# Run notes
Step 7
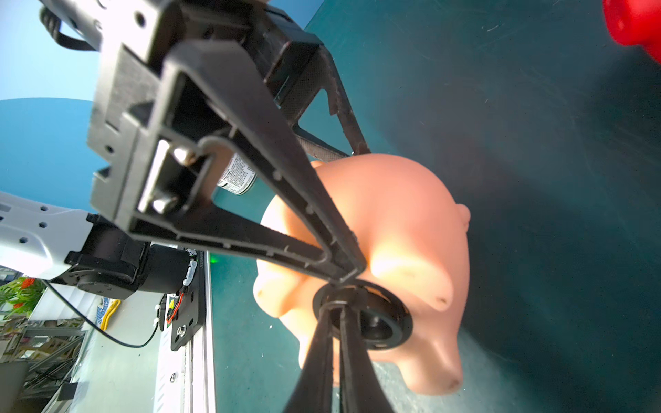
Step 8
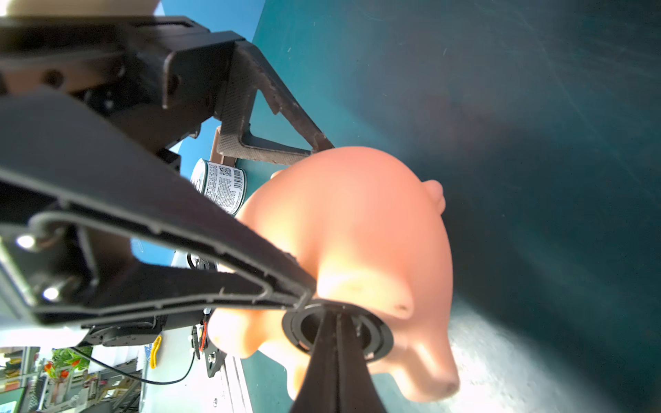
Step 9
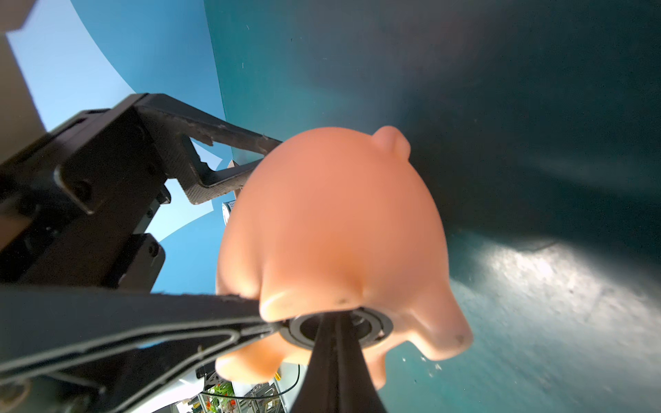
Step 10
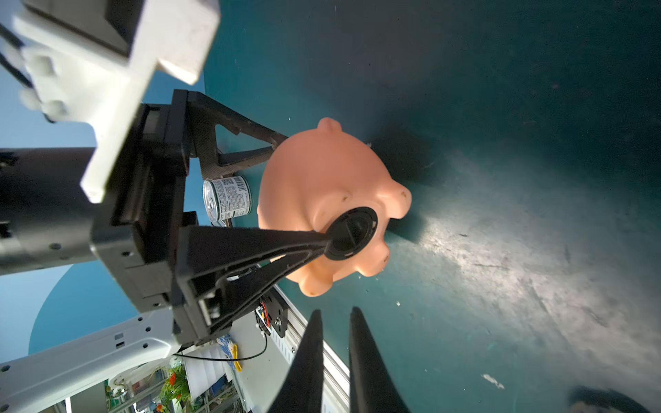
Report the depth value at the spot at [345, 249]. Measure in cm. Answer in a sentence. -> Relative to the camera, the spot at [345, 249] sits at a depth of 15.5 centimeters.
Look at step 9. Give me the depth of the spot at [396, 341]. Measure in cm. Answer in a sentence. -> From the lens, the spot at [396, 341] is about 9.4 centimeters away.
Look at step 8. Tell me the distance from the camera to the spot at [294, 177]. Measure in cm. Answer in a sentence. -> The estimated depth of the spot at [294, 177] from the camera is 9.4 centimeters.
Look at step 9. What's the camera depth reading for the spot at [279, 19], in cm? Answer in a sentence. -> The distance from the camera to the spot at [279, 19] is 21.5 centimeters.
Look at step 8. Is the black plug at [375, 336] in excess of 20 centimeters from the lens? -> no
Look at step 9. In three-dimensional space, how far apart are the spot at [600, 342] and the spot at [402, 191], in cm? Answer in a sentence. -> As the crow flies, the spot at [600, 342] to the spot at [402, 191] is 8.9 centimeters.
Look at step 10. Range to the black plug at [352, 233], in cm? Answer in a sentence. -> The photo places the black plug at [352, 233] at a depth of 15.3 centimeters.
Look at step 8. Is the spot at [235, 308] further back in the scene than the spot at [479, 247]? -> no
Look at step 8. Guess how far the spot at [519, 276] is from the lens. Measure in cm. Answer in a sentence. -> From the lens, the spot at [519, 276] is about 11.3 centimeters away.
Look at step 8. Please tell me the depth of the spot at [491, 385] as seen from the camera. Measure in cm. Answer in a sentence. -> From the lens, the spot at [491, 385] is about 11.4 centimeters away.
